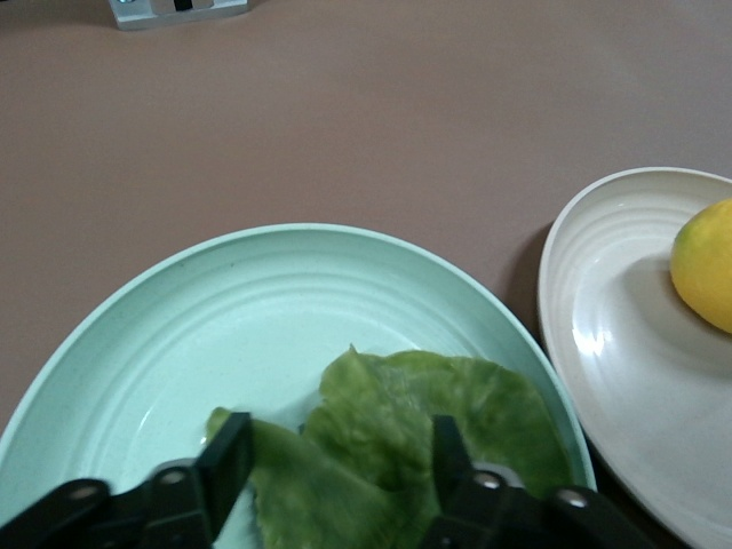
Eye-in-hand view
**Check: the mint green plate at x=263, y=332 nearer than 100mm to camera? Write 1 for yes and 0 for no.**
0

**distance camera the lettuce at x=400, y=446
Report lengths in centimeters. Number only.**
15.5

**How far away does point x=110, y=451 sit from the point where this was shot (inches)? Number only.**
6.0

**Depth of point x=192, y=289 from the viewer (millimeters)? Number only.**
179

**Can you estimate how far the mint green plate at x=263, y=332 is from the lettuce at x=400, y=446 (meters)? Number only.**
0.072

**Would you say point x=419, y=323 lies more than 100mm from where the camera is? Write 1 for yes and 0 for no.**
1

